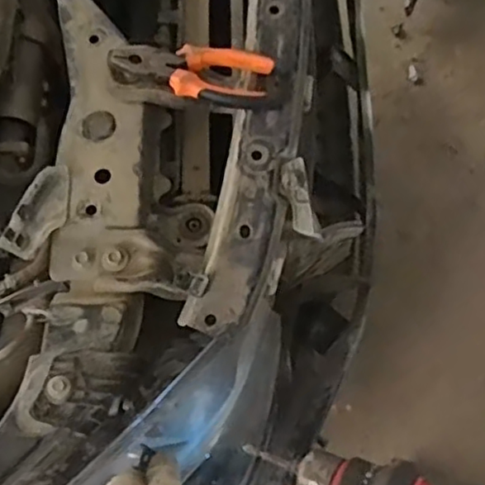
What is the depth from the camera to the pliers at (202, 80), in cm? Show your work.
Opposite edges: (111, 76), (277, 79)
Real size across the view ≈ 15.1 cm
Size in the image = sqrt((277 - 111)^2 + (79 - 76)^2) = 166 px
Focal length ≈ 640 px
Depth = focal length * real size / size in the image = 640 * 15.1 / 166 = 58.2 cm
